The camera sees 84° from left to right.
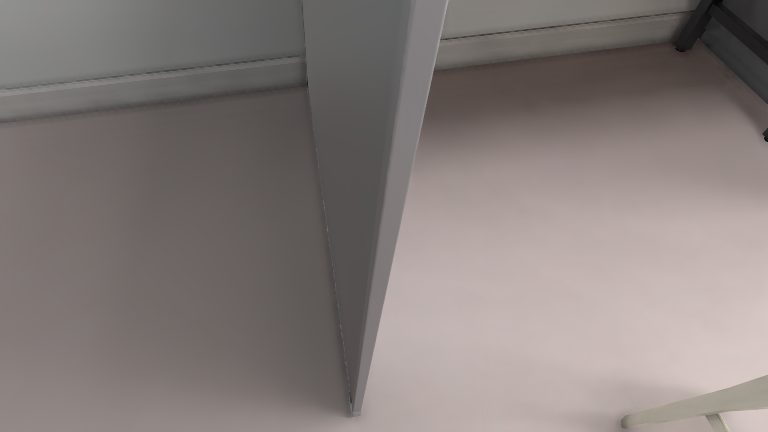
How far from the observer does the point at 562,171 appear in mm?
1116

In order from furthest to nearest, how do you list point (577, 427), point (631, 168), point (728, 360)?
1. point (631, 168)
2. point (728, 360)
3. point (577, 427)

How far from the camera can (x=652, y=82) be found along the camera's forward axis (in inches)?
52.11

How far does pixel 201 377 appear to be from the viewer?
0.819m

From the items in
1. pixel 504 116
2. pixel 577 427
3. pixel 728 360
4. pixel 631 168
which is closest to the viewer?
pixel 577 427

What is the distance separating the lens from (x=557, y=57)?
1.397 m

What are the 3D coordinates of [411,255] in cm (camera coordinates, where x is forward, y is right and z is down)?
(97.2, 6.3, 9.0)

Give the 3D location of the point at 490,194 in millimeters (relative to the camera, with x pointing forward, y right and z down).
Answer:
(1072, 269, -54)

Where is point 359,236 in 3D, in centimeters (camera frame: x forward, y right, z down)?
(41.0, -2.4, 2.0)

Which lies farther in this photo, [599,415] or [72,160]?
[72,160]

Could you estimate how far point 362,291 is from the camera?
0.433m

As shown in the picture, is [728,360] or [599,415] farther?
[728,360]

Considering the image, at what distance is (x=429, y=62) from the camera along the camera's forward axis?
0.181m

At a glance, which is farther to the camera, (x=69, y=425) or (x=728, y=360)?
(x=728, y=360)

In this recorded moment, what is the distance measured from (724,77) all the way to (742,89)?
0.065 metres

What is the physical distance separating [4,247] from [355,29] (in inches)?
43.82

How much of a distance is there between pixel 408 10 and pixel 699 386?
37.92 inches

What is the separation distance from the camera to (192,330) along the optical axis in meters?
0.872

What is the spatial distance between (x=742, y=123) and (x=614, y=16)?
19.18 inches

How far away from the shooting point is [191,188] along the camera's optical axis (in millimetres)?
1084

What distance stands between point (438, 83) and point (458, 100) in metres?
0.096

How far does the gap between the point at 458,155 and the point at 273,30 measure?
2.005 ft

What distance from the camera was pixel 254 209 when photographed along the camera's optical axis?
104.6 cm
